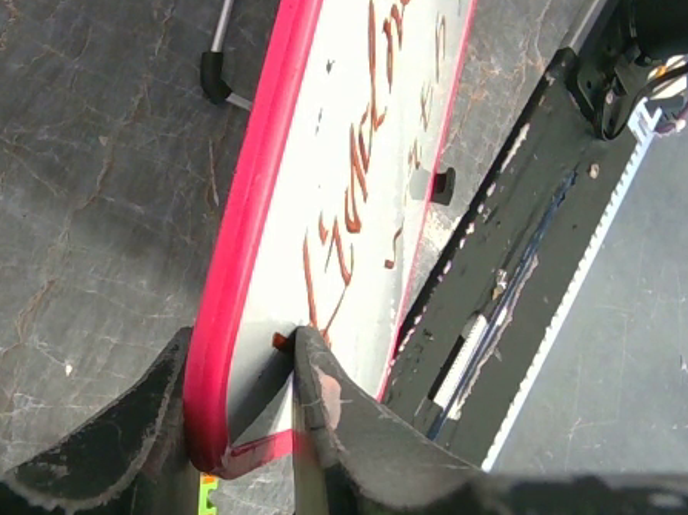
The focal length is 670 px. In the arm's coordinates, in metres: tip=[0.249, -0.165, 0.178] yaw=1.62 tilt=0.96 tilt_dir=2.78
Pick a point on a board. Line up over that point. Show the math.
Board: at (322, 222)
Spot straight below the gripper: (58, 291)
Offset right in the picture ≈ 0.010 m
Offset up in the picture ≈ 0.026 m
Picture right, in the arm's axes = (cos(yaw), sin(yaw)) = (cos(1.62), sin(1.62)) = (-0.049, 0.999)
Picture up, in the arm's axes = (-sin(yaw), cos(yaw)) = (-0.999, -0.049)
Move = offset right · picture right + offset up · picture up = 0.010 · (-0.049, 0.999) + 0.026 · (-0.999, -0.049) = (-0.026, 0.009) m
Goal = tip + move = (0.249, -0.165) + (-0.026, 0.009) = (0.223, -0.156) m
Length of the move = √((-0.026)² + 0.009²) = 0.028 m
Already lined up (within 0.02 m)? 0.028 ≥ 0.02, so no
